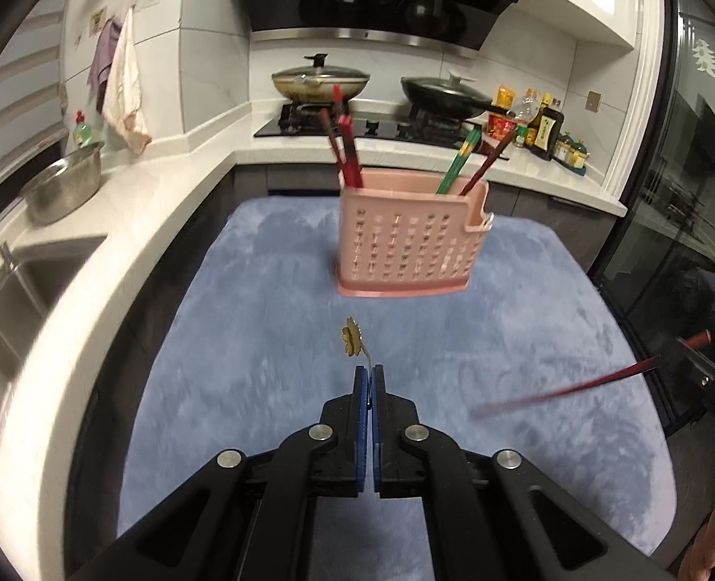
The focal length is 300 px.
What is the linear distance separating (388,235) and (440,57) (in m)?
1.115

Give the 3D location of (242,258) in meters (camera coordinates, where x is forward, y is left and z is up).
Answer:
(0.417, 0.171, 0.047)

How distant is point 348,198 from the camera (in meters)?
0.289

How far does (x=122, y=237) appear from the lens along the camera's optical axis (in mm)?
349

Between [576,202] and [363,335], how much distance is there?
89.0 cm

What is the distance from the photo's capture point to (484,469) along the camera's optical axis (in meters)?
0.066

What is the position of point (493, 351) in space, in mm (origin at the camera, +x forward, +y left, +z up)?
(328, -165, -74)

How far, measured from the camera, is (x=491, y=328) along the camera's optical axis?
35.5 centimetres

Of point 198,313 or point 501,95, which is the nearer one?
point 198,313

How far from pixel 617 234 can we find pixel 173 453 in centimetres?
139.9

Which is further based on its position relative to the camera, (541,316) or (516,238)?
(516,238)

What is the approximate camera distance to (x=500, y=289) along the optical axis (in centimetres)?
41.0

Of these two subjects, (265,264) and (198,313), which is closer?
(198,313)

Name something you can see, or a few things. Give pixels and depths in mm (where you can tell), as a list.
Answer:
- chopstick [562,394]: 284 mm
- steel bowl [65,182]
- pink perforated utensil holder [410,242]: 328 mm
- blue mat [272,370]: 295 mm
- dark glass door [682,249]
- white counter [142,211]: 404 mm

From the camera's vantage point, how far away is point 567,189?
71.1cm

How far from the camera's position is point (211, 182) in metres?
0.537

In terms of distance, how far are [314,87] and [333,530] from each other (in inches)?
37.03

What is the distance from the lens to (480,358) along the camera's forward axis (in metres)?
0.322
